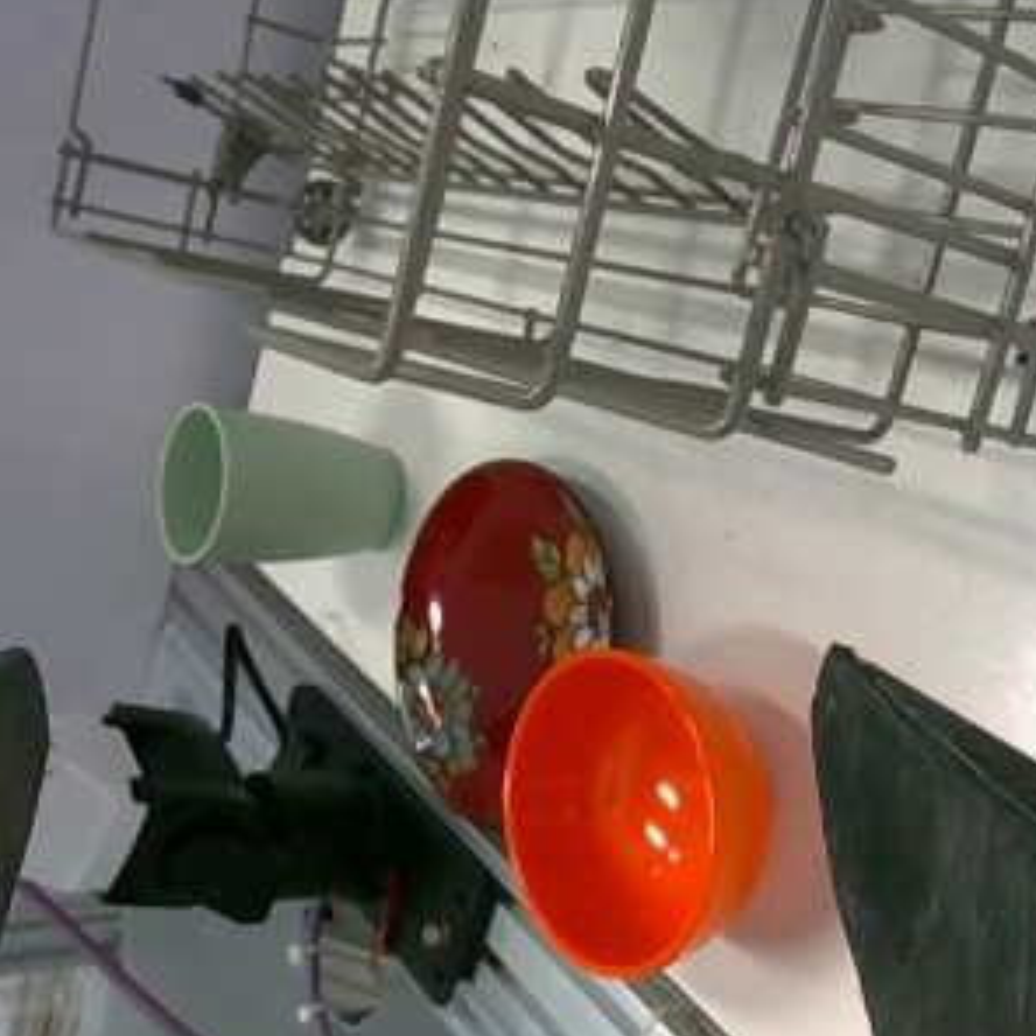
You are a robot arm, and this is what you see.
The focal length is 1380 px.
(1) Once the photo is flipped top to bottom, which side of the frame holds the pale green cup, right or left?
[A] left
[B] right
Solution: A
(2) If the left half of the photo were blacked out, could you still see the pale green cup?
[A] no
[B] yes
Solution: A
